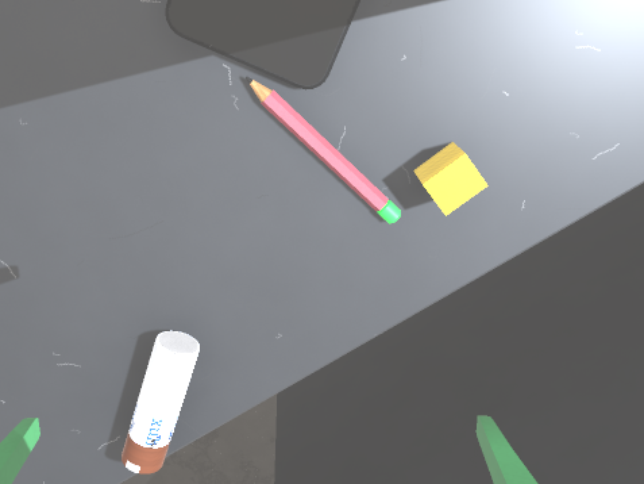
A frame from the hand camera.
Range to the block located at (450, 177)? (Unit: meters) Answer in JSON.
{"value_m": 0.288}

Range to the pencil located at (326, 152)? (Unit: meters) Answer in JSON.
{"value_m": 0.298}

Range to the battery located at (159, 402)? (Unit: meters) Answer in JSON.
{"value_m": 0.322}

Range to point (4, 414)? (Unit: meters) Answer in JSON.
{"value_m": 0.345}

